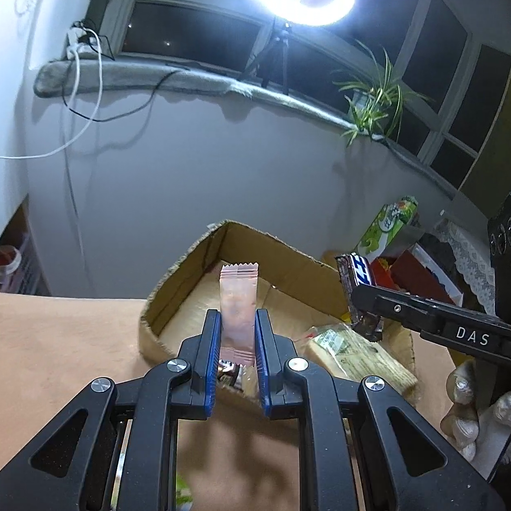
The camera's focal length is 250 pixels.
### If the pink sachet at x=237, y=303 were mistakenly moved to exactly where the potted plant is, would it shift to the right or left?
Right.

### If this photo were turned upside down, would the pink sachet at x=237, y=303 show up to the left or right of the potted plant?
Right.

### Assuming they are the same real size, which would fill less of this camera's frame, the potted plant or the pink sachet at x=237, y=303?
The potted plant.

